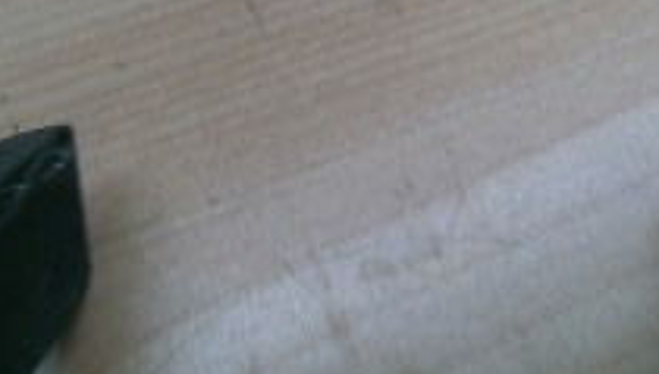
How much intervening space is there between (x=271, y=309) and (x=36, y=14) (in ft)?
0.214

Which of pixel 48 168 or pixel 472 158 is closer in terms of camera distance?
pixel 48 168

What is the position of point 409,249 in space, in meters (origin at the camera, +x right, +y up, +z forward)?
(0.012, -0.009, 0.100)

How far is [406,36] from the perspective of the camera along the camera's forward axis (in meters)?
0.112

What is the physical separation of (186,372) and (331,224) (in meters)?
0.028

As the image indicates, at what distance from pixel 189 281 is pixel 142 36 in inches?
1.68

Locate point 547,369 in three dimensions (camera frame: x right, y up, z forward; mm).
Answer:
(29, -24, 94)

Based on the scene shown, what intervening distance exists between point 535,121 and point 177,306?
0.198 feet

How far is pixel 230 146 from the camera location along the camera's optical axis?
0.106 metres

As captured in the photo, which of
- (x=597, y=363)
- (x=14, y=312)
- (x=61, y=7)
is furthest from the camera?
(x=61, y=7)

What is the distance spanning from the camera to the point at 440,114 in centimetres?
10.7

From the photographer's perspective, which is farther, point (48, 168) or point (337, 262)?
point (337, 262)

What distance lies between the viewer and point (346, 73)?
11.0cm

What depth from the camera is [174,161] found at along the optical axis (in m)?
0.105

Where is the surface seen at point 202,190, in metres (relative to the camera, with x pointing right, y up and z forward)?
(-0.019, 0.000, 0.104)

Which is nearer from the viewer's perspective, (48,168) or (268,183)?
(48,168)

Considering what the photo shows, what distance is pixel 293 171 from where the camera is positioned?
10.4 centimetres

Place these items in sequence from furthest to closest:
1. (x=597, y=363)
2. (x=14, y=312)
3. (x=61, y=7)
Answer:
(x=61, y=7) → (x=597, y=363) → (x=14, y=312)

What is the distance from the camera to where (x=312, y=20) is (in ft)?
0.371

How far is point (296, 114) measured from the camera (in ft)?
0.353

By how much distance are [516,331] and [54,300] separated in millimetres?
60

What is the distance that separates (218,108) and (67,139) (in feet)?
0.096

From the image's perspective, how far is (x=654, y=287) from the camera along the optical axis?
0.319 ft
